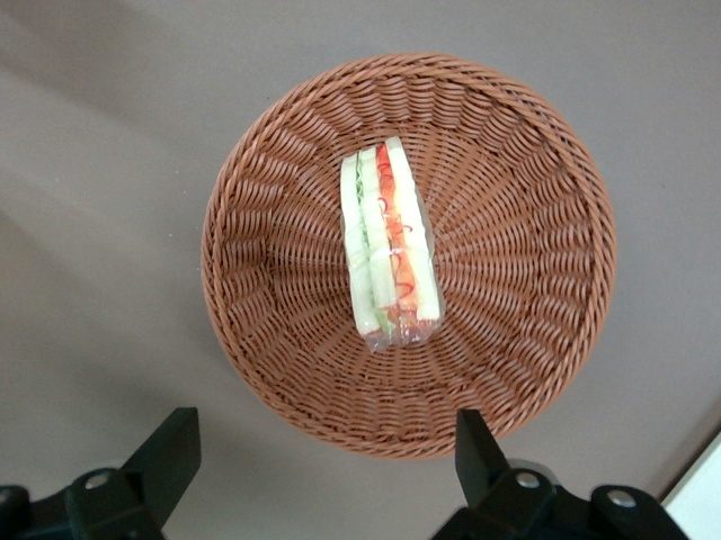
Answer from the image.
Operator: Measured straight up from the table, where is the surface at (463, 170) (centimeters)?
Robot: 1.7 centimeters
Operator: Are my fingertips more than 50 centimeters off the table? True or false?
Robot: false
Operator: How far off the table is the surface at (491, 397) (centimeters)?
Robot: 4.0 centimeters
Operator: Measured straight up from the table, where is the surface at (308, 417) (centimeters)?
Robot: 5.5 centimeters
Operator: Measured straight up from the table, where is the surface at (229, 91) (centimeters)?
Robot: 0.0 centimeters
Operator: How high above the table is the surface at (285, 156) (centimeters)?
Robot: 3.1 centimeters
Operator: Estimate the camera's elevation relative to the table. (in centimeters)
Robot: 36.2 centimeters
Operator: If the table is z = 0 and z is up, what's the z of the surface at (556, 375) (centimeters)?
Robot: 6.2 centimeters
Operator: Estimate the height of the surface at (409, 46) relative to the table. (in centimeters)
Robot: 0.0 centimeters
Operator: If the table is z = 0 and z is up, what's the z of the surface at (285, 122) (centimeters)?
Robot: 5.4 centimeters
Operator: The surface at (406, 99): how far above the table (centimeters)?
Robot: 3.3 centimeters
